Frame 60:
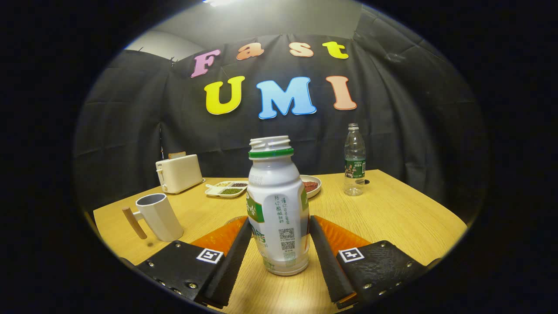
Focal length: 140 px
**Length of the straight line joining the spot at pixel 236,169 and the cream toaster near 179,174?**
Roughly 42.2 cm.

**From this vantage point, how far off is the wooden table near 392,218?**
Roughly 20.1 cm.

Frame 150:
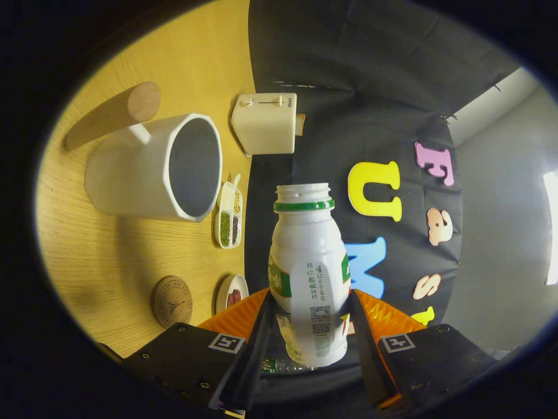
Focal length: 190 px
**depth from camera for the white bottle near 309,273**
Roughly 10.1 cm.

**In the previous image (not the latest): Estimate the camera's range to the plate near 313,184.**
Roughly 45.5 cm.

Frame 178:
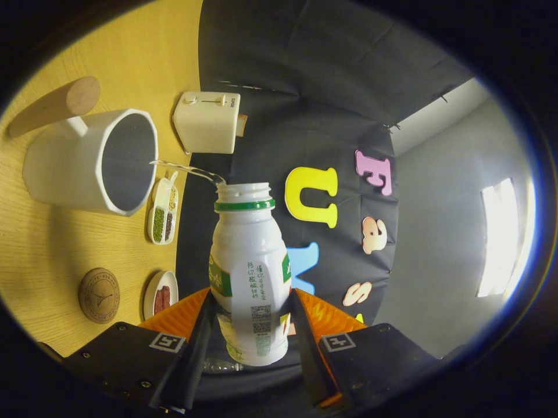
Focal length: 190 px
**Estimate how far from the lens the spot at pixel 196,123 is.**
Roughly 42.6 cm.

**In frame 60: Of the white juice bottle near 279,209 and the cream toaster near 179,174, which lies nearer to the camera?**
The white juice bottle.

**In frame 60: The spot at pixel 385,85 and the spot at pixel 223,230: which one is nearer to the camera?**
The spot at pixel 223,230.

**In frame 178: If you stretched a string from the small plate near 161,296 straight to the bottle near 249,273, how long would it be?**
Roughly 40.3 cm.

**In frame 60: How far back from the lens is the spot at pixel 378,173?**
Roughly 56.2 cm.

